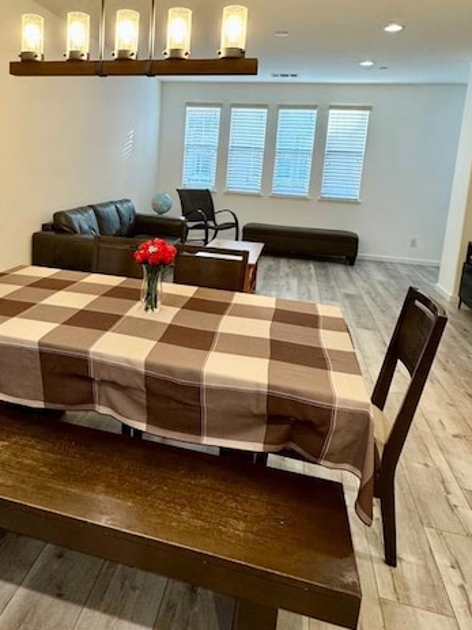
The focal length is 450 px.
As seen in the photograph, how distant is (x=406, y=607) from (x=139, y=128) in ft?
19.5

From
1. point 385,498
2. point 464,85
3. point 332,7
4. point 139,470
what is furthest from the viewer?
point 464,85

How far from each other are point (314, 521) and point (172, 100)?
708 cm

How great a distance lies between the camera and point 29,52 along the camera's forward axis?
1.73 meters

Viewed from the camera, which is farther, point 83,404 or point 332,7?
point 332,7

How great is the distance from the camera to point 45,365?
4.85 feet

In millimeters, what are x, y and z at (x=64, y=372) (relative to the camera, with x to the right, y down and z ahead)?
(-582, 181, 1487)

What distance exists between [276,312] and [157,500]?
95 cm

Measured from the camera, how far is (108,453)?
5.06 feet

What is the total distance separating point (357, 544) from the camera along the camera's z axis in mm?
2008

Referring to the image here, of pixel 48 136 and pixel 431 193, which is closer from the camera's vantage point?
pixel 48 136

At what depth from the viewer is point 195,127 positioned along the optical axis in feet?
23.5

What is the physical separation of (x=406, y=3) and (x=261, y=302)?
8.95ft

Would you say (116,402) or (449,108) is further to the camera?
(449,108)

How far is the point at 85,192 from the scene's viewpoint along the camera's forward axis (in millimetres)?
4628

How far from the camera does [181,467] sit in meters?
1.54

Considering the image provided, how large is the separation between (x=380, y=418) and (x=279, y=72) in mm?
5340

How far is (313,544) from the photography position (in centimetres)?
134

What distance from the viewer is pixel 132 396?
1499 mm

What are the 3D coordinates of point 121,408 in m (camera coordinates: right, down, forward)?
(-0.39, 0.29, 1.52)

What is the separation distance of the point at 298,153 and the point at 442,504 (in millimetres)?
5921

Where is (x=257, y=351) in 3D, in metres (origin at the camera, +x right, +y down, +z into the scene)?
(0.06, 0.11, 1.62)

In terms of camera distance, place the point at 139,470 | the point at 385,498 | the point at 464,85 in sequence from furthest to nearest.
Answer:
1. the point at 464,85
2. the point at 385,498
3. the point at 139,470
